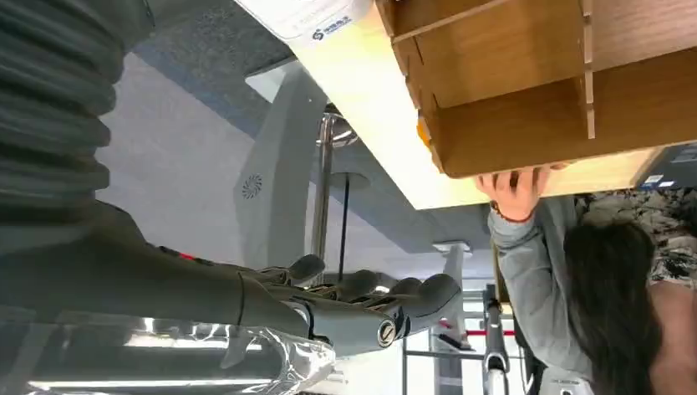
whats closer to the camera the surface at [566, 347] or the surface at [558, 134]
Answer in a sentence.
The nearer one is the surface at [558, 134].
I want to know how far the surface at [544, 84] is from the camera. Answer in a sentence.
The camera is 10.2 inches from the surface at [544, 84].
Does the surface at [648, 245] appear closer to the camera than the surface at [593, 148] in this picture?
no
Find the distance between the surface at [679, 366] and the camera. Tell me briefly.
Estimated at 22.2 inches.
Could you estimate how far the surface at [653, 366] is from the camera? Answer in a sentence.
I'd say 22.8 inches.
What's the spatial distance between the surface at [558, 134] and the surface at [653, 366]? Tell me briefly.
Around 23.0 inches, point to point.
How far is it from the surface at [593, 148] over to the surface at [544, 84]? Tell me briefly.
2.4 inches or so.
